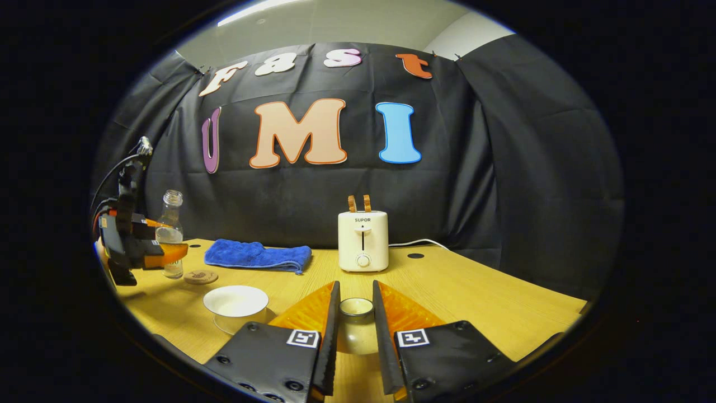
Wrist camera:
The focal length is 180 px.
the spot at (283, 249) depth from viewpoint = 22.7 inches
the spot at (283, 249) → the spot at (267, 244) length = 6.6 inches
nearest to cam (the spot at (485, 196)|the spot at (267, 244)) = the spot at (485, 196)
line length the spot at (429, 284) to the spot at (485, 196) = 19.7 inches
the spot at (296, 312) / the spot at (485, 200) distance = 29.8 inches
